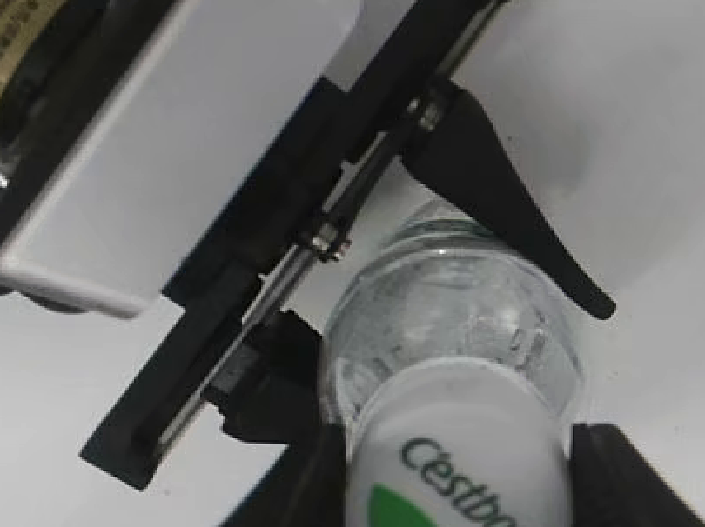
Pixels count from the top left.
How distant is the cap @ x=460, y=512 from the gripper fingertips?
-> 0.007 meters
